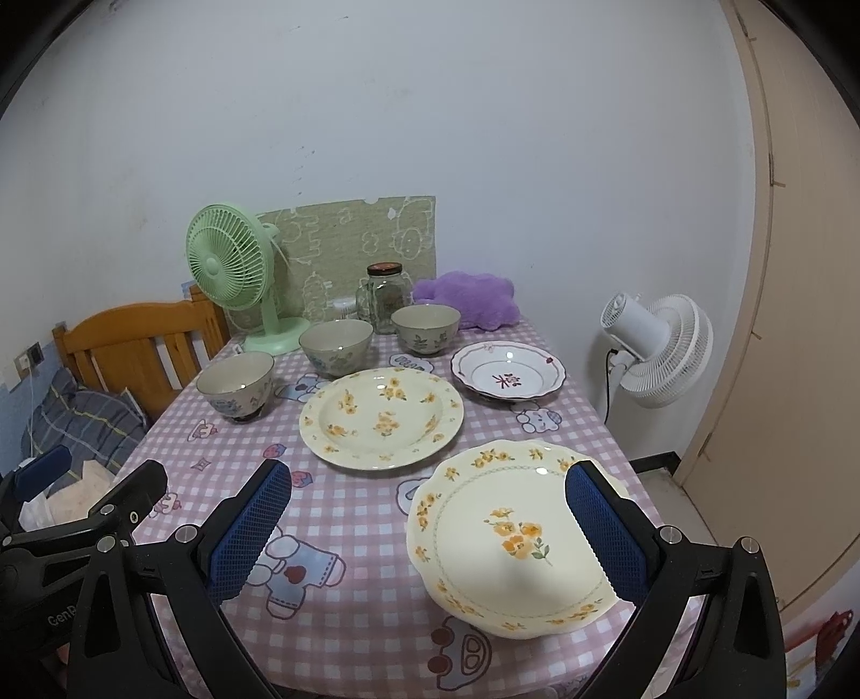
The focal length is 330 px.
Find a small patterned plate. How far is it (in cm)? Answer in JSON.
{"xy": [374, 418], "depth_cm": 43.2}
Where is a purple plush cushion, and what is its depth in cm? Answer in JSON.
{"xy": [485, 304], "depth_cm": 66.1}
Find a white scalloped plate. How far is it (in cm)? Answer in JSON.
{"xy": [503, 370], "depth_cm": 52.7}
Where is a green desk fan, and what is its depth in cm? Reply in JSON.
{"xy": [228, 246], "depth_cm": 45.8}
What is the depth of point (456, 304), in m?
0.664
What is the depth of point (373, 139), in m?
0.573
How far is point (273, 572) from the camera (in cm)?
23.7
